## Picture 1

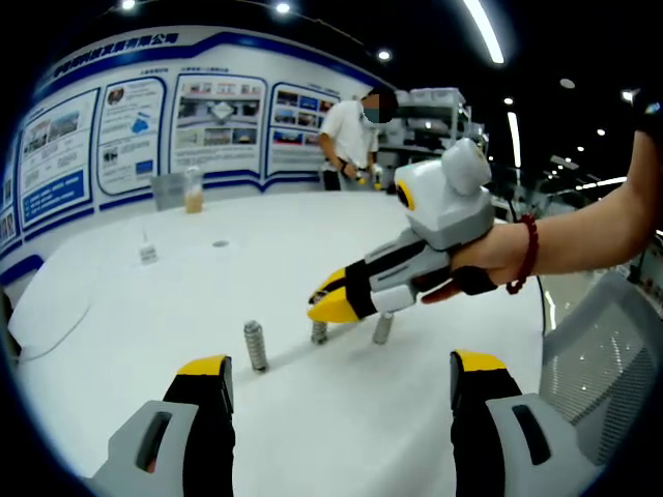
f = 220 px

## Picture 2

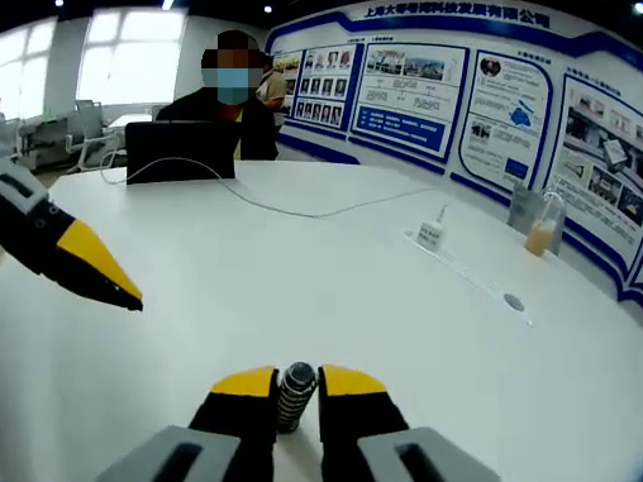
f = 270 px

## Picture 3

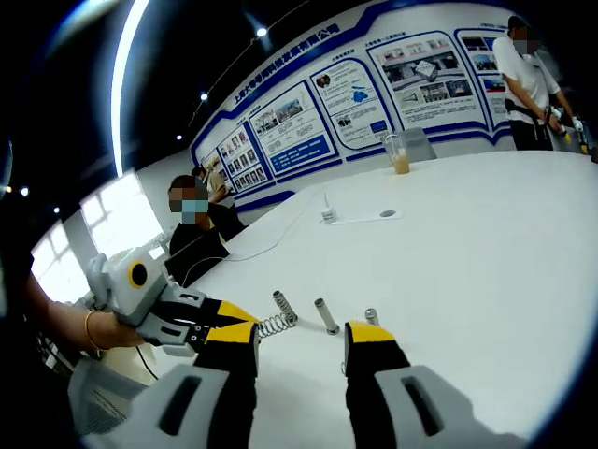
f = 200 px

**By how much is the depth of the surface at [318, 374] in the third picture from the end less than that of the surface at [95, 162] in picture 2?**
1.36 m

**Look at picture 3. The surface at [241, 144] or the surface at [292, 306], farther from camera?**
the surface at [241, 144]

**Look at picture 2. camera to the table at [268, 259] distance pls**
about 0.28 m

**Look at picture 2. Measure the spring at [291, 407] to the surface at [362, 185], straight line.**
about 0.63 m

